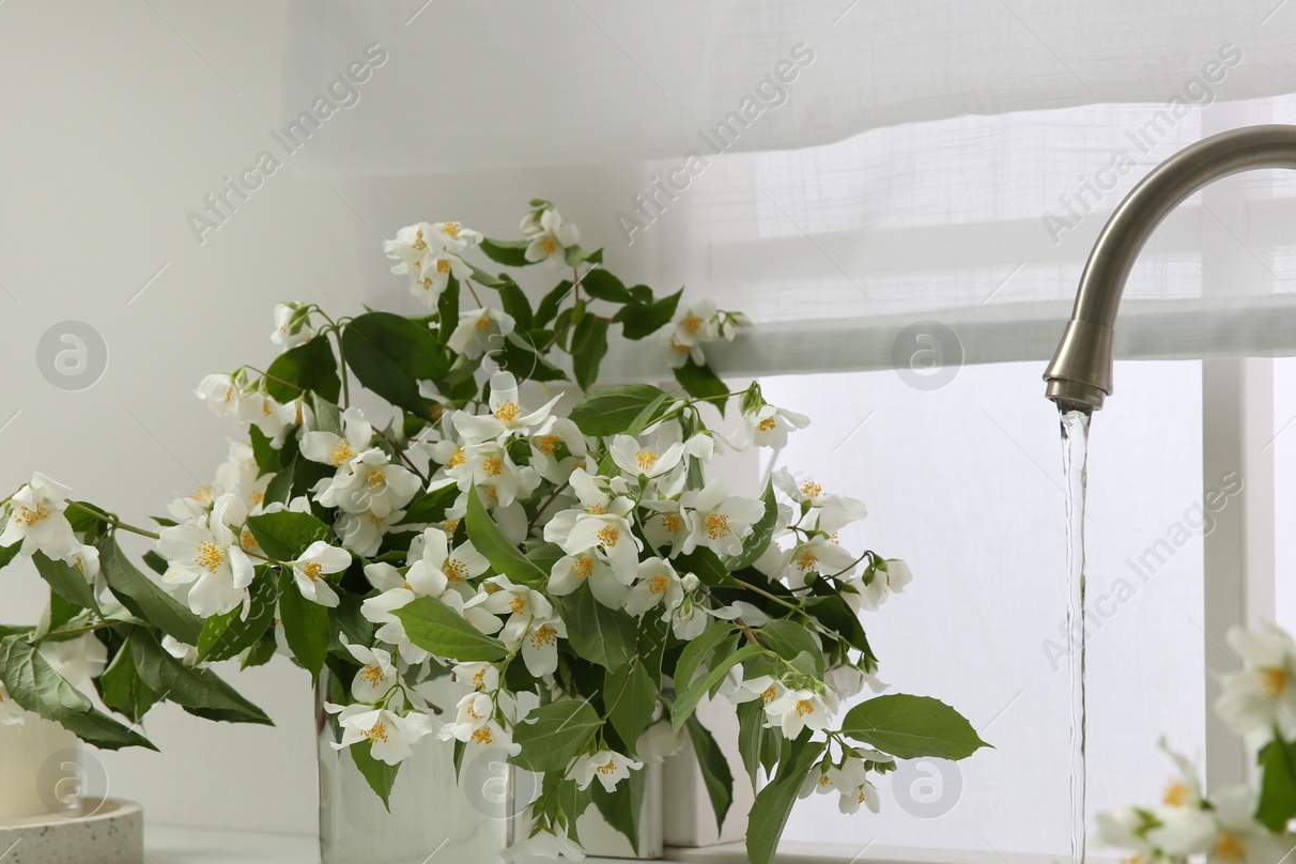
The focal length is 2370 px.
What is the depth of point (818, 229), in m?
1.289
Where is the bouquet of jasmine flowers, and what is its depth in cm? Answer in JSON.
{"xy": [479, 553], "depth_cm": 110.1}
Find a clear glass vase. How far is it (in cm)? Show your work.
Location: (412, 820)
Endpoints: (321, 813), (513, 829)
Span in the image = sqrt((513 - 321)^2 + (829 - 813)^2) = 193 px
Physical span: about 9.7 cm
Depth = focal length * physical span / span in the image = 2370 * 9.7 / 193 = 119.1 cm
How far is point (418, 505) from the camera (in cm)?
115.6
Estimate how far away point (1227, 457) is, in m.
1.215
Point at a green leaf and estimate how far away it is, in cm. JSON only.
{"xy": [776, 810], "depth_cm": 108.4}
